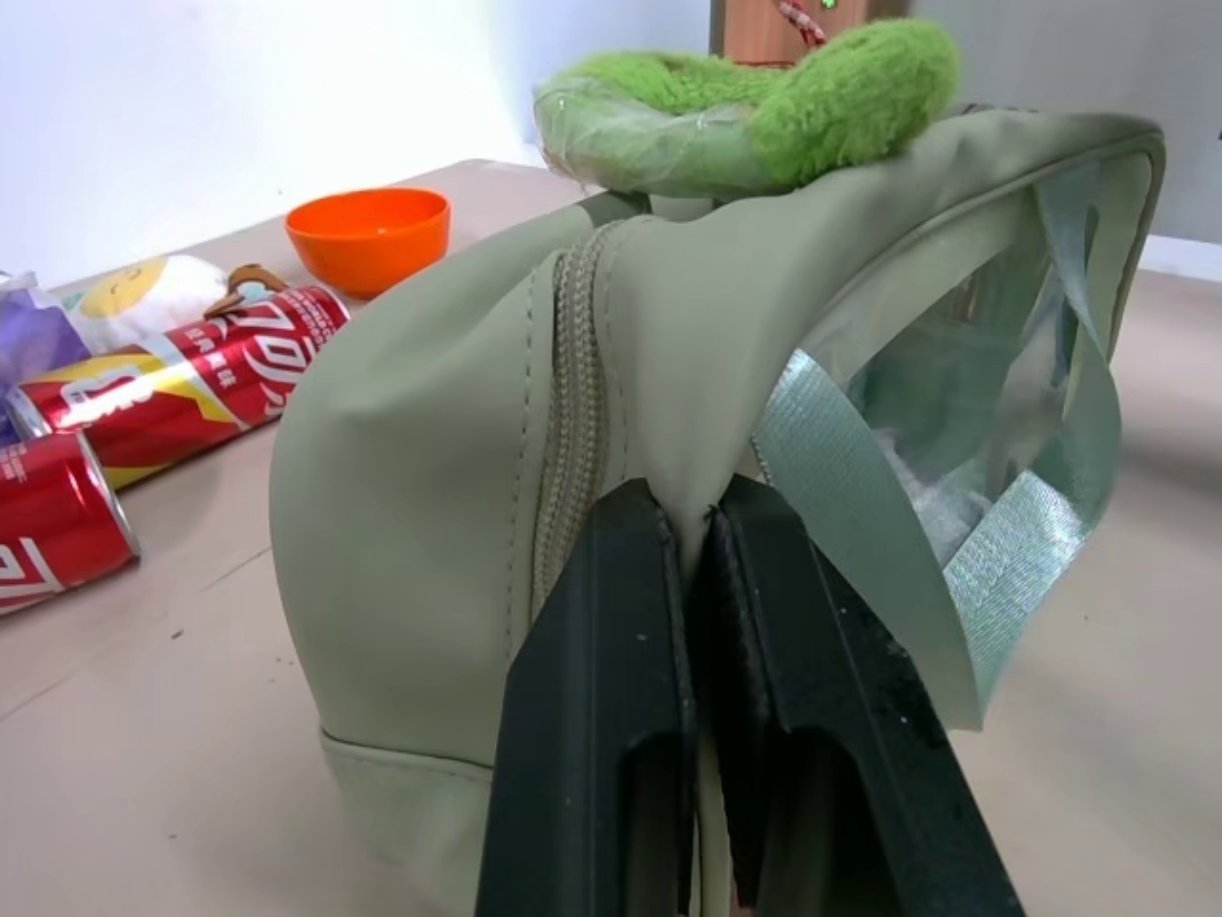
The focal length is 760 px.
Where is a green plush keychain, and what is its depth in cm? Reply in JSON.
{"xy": [676, 125], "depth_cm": 12.3}
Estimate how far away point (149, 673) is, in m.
0.251
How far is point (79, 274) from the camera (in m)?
0.535
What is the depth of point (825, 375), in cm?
10.5
